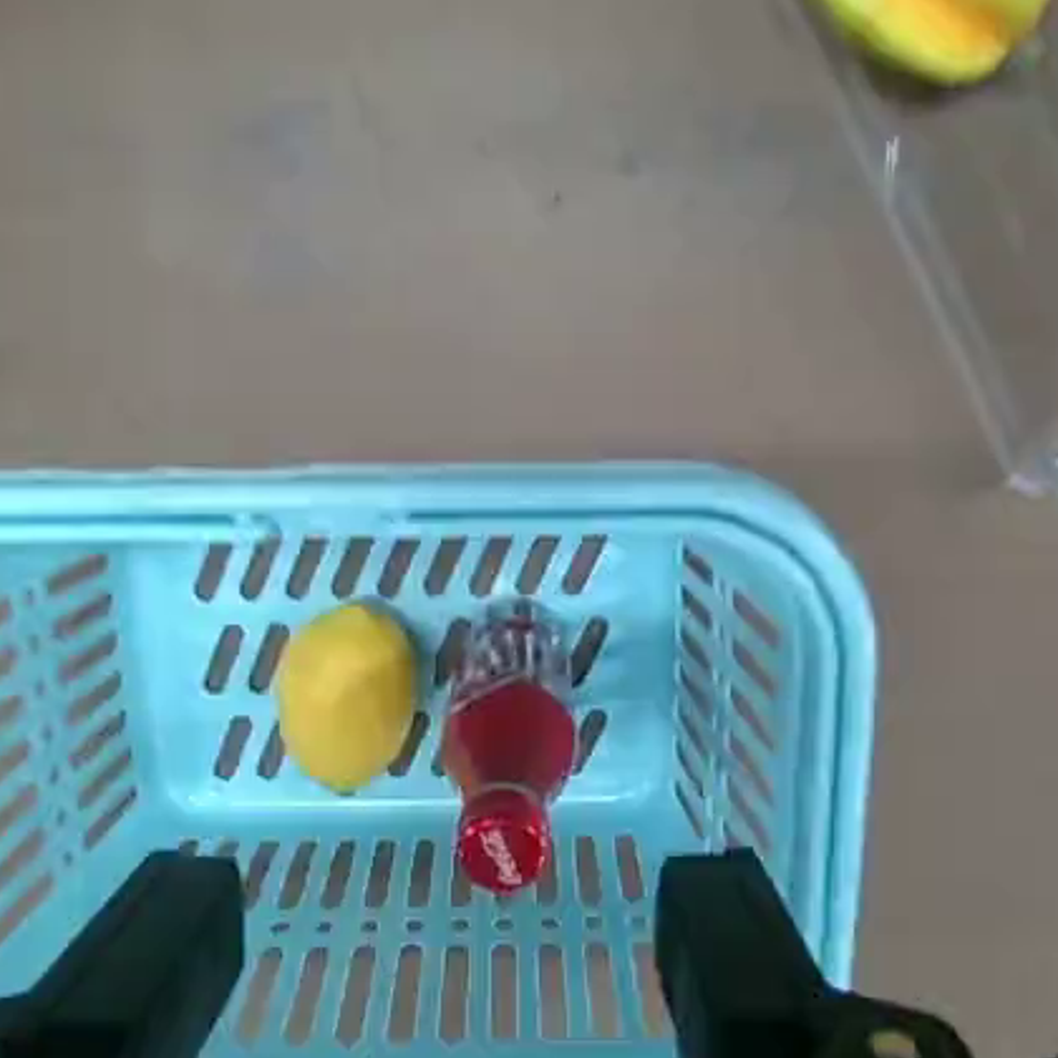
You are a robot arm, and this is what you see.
is the yellow fruit at <346, 678> over 1 in wide
Yep
What's the biggest dimension of the yellow fruit at <346, 678>?
3.3 in
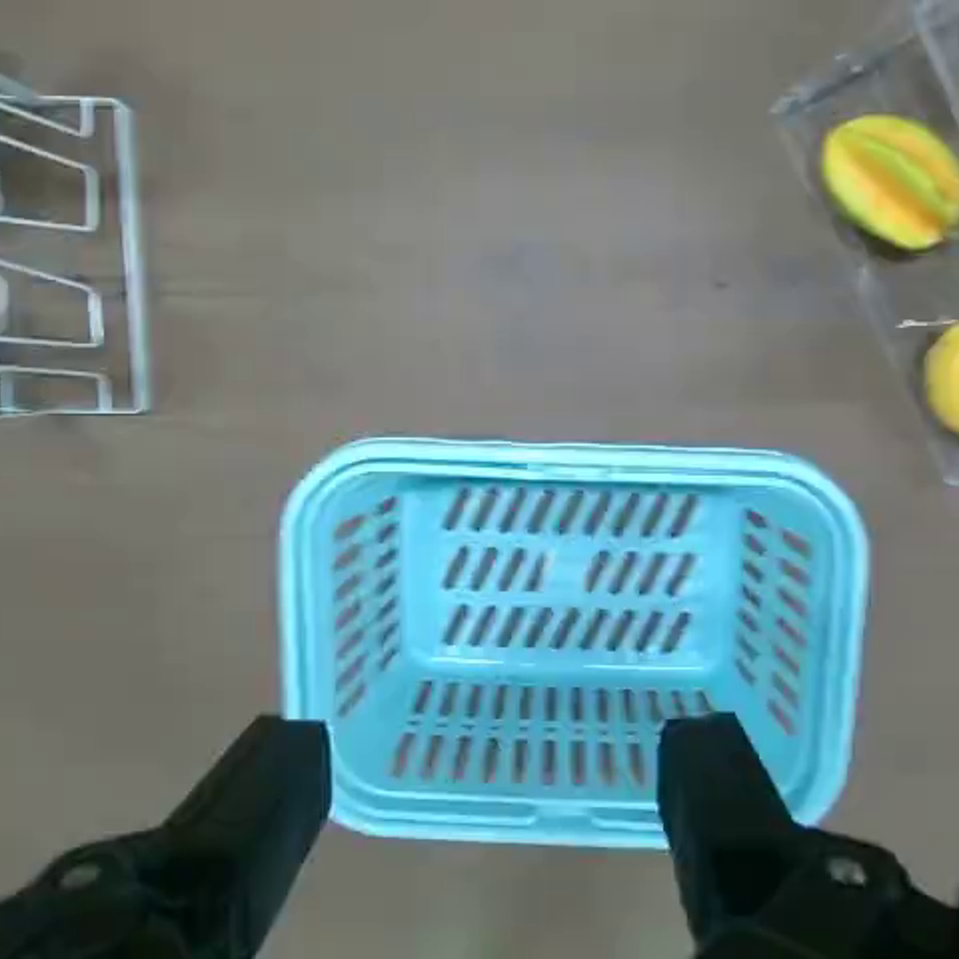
is the basket at <506, 610> over 10 in wide
Yep
What's the biggest dimension of the flatter ribbed yellow fruit at <892, 174>?
4.1 in
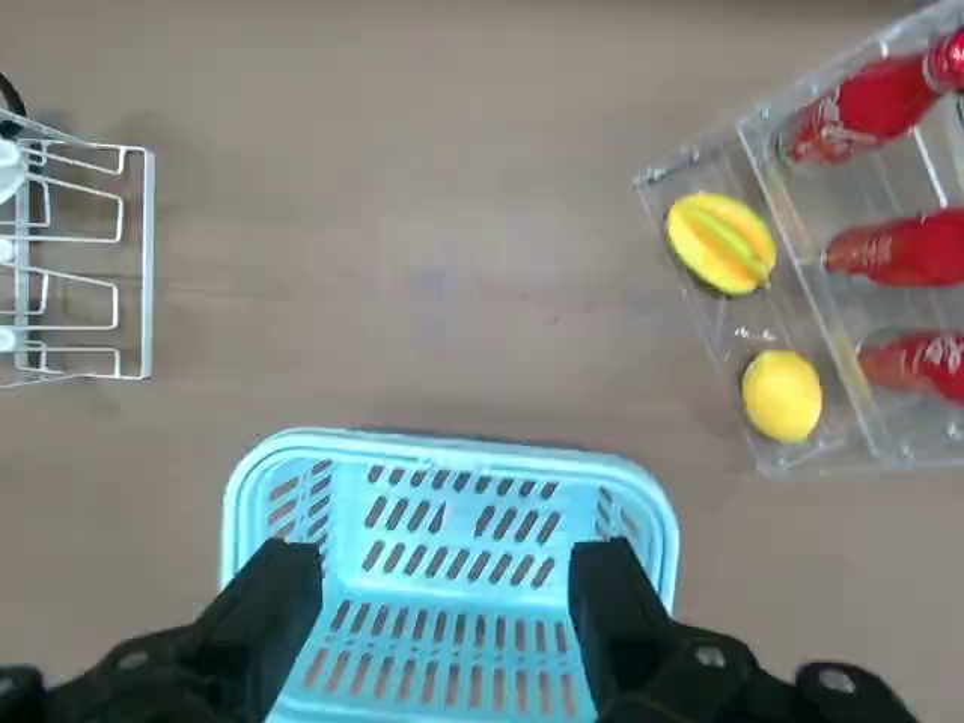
is the small round yellow fruit at <780, 383> over 2 in wide
Yep
